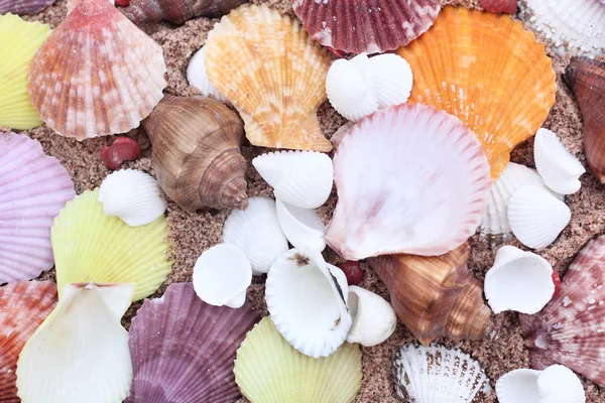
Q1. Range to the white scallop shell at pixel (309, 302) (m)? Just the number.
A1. 0.333

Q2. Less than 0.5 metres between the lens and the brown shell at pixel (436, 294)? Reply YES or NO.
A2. YES

